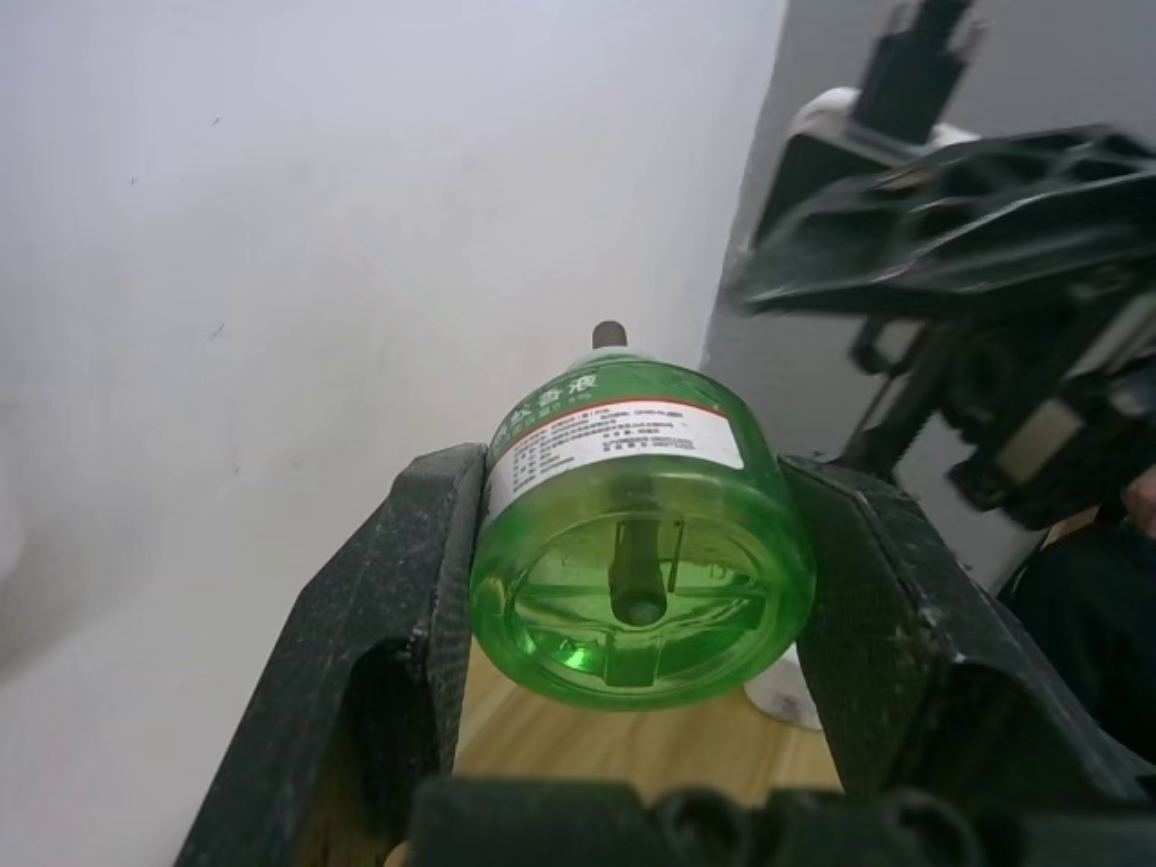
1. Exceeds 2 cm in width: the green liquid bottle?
Yep
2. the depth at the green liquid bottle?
8.3 cm
